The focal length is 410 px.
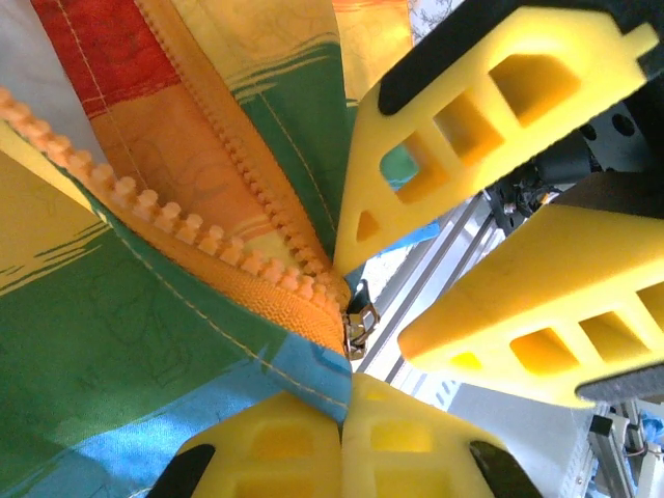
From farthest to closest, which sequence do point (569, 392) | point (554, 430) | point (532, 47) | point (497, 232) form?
point (554, 430) > point (497, 232) > point (569, 392) > point (532, 47)

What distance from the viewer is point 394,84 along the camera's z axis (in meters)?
0.069

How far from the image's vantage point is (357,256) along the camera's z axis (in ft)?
0.279

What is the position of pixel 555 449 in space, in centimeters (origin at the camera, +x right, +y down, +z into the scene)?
(29.3, 26.6, 53.2)

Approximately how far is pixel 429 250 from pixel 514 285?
0.234 metres

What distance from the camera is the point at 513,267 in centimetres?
9.3

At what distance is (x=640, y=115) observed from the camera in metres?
0.092

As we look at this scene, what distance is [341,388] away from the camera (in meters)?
0.080

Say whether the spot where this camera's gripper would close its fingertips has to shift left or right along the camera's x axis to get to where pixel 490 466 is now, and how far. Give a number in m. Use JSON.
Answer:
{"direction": "right", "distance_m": 0.021}

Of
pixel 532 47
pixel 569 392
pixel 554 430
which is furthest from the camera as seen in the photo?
pixel 554 430

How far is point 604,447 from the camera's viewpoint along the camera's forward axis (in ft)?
2.059

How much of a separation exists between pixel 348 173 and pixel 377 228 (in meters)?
0.012

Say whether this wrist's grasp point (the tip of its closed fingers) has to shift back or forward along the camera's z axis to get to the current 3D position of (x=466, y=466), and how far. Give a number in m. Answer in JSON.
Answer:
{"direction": "back", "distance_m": 0.036}

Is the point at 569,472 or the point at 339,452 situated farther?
the point at 569,472

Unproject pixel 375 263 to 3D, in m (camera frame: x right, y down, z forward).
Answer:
(0.027, 0.009, 0.277)

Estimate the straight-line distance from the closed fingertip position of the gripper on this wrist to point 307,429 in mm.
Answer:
24

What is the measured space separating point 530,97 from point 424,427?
0.059 m

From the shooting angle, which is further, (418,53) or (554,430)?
(554,430)

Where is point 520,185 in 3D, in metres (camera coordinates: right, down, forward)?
(0.189, -0.066, 0.412)

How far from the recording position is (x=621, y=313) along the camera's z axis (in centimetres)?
7.3

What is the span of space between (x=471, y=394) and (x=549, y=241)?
323 millimetres

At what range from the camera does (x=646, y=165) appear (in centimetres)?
9.7

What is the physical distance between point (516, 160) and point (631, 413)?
0.880 metres

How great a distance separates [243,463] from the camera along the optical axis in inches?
2.37

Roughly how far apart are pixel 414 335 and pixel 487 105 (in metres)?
0.054

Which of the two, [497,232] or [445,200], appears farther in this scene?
[497,232]

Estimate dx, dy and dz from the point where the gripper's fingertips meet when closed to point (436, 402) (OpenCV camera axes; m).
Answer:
(0.082, 0.093, 0.243)
